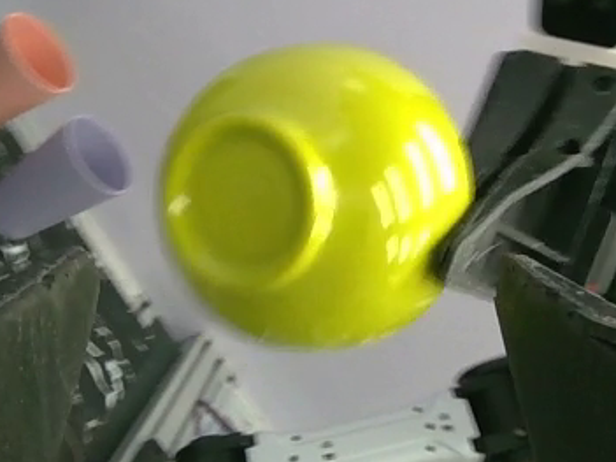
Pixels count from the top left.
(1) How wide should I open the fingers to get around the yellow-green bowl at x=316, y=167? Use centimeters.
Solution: 10.0 cm
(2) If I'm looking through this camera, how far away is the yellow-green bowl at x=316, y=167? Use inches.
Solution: 7.7 in
